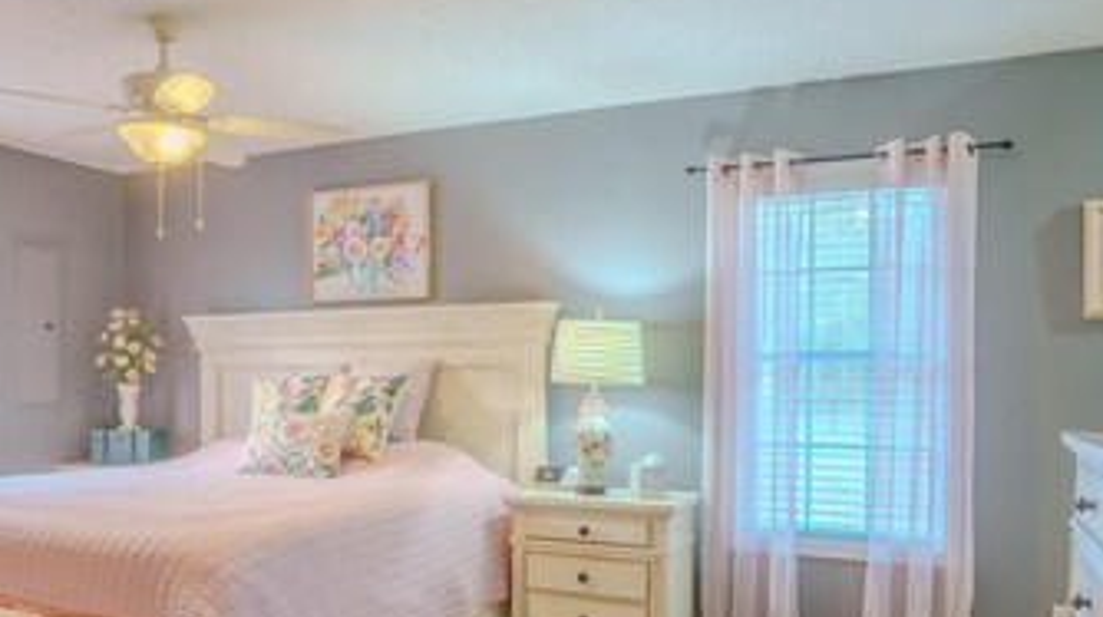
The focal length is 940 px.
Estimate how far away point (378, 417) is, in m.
3.920
